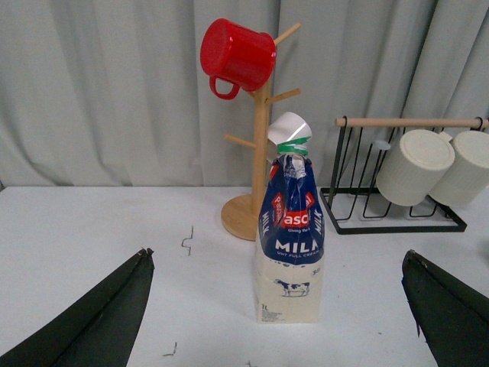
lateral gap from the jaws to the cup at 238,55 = 0.015m to the left
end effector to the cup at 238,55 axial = 0.298m
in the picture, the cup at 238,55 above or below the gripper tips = above
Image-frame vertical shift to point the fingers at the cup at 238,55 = up
